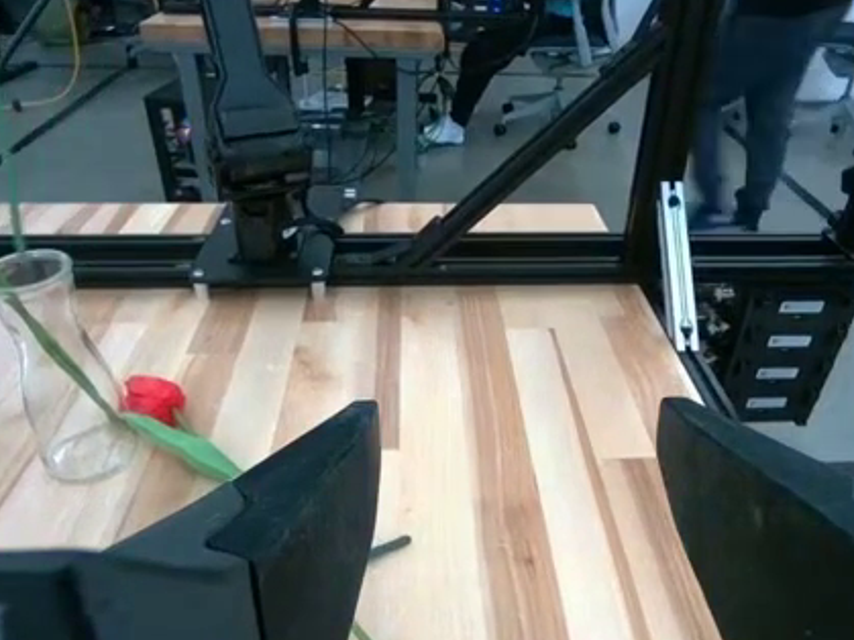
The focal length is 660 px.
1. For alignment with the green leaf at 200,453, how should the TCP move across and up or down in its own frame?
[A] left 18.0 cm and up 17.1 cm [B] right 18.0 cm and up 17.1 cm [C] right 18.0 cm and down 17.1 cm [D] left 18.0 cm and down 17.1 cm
[D] left 18.0 cm and down 17.1 cm
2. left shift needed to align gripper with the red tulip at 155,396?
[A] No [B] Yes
[B] Yes
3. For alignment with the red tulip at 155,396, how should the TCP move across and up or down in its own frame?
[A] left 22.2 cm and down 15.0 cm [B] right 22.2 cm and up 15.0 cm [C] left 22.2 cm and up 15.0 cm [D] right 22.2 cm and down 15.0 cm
[A] left 22.2 cm and down 15.0 cm
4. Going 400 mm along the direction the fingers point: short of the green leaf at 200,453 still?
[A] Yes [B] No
[B] No
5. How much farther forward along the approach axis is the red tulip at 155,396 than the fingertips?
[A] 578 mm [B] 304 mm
[B] 304 mm
